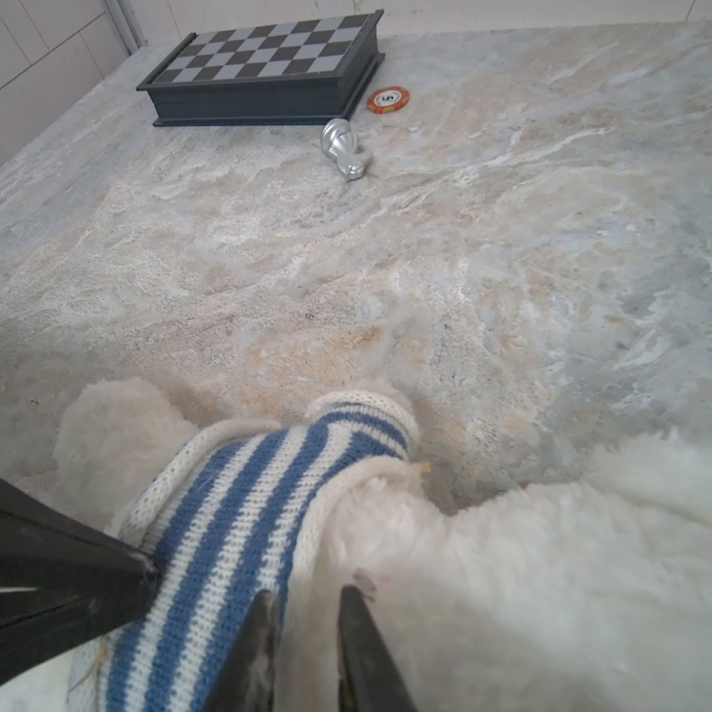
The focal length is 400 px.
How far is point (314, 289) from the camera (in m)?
0.288
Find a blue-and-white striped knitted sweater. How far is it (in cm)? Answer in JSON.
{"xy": [222, 532], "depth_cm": 12.0}
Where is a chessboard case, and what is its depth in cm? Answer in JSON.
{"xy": [314, 97], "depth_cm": 38.5}
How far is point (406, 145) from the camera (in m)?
0.349
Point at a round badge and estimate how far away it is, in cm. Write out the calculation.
Pixel: (388, 99)
Opposite edges: (367, 105), (409, 95)
Apparent size = √((409 − 367)² + (105 − 95)²) = 43 px
Real size ≈ 4.0 cm
Distance from the camera = focal length × real size / apparent size = 400 × 4.0 / 43 = 37.2 cm
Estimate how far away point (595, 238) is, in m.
0.255
